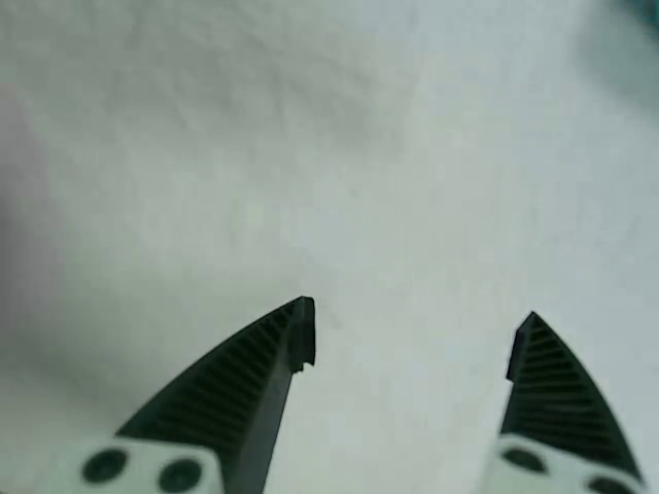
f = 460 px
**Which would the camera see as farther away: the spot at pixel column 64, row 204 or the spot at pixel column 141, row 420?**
The spot at pixel column 64, row 204

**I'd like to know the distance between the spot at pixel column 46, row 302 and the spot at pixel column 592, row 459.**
20.7 centimeters

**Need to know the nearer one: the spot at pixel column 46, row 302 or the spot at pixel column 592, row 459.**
The spot at pixel column 592, row 459

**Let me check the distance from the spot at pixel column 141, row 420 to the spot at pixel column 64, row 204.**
13.5 centimeters

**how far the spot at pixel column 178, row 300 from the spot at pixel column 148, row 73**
9.1 centimeters

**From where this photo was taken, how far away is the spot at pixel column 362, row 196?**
18.4 centimeters

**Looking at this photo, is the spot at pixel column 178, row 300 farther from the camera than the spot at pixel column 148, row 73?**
Yes

